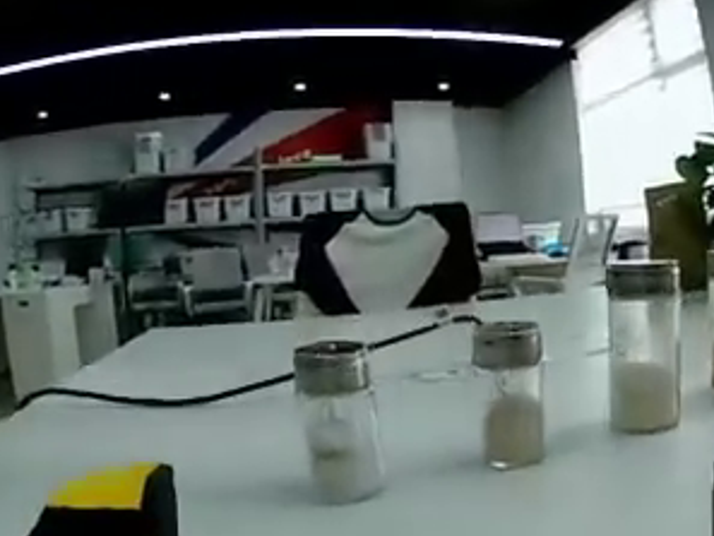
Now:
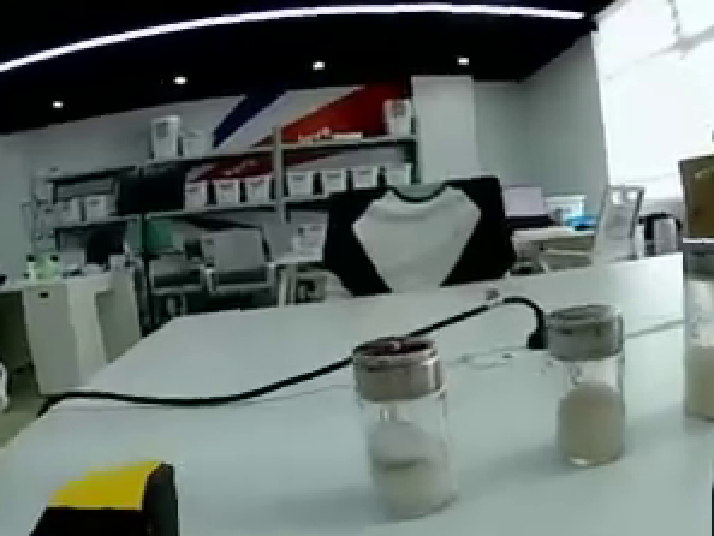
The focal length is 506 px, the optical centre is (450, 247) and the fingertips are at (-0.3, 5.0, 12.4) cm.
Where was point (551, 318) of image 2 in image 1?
[479, 330]
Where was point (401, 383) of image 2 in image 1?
[334, 380]
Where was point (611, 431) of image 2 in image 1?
[532, 437]
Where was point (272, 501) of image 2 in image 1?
[224, 486]
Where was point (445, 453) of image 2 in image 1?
[373, 446]
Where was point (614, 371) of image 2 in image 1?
[536, 381]
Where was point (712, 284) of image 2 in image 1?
[637, 304]
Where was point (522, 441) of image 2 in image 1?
[454, 444]
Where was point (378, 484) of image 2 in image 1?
[314, 474]
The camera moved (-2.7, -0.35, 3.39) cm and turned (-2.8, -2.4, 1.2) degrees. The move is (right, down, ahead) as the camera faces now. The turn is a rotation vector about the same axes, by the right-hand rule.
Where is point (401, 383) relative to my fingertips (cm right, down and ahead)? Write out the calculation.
Match in image 1: (334, 380)
Lens distortion: too large to triangulate
Estimated depth ~ 23.0 cm
Right of the camera = (x - centre x) * depth / focal length = (401 - 450) * 23.0 / 506 = -2.2 cm
Down from the camera = (y - centre y) * depth / focal length = (383 - 247) * 23.0 / 506 = 6.2 cm
From the fingertips = (right, down, depth) - fingertips = (-2.2, 6.2, 23.0) - (-0.3, 5.0, 12.4) = (-1.9, 1.2, 10.6) cm
Would closing now pinch that exact spot? no
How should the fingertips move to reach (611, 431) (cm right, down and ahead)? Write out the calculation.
Match in image 1: (532, 437)
Lens distortion: too large to triangulate
Estimated depth ~ 26.6 cm
Right of the camera ~ 9.3 cm
Down from the camera ~ 10.5 cm
From the fingertips = (right, down, depth) - fingertips = (9.3, 10.5, 26.6) - (-0.3, 5.0, 12.4) = (9.6, 5.5, 14.2) cm
Would closing now pinch that exact spot? no
